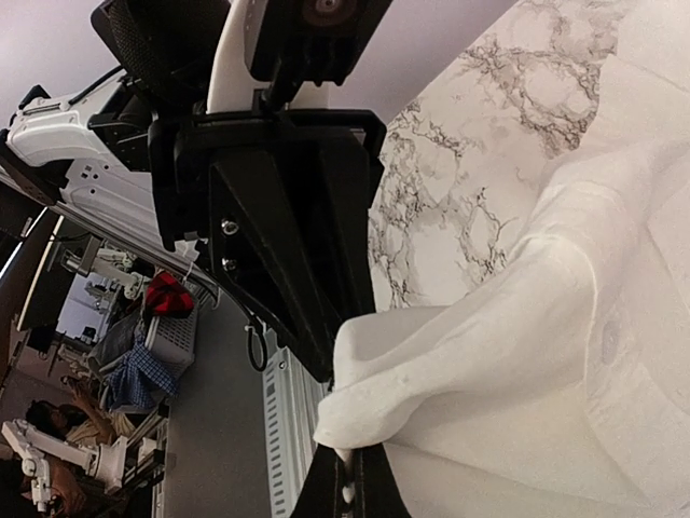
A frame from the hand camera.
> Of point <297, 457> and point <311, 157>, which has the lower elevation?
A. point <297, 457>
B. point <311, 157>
A
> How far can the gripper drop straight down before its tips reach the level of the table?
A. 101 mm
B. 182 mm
B
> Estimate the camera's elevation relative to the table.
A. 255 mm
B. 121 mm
A
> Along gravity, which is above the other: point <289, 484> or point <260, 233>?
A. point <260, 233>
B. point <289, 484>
A
